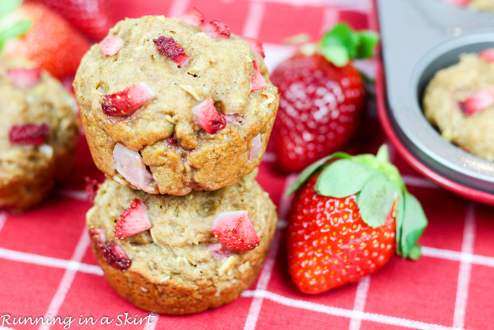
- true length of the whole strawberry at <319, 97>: 3 inches
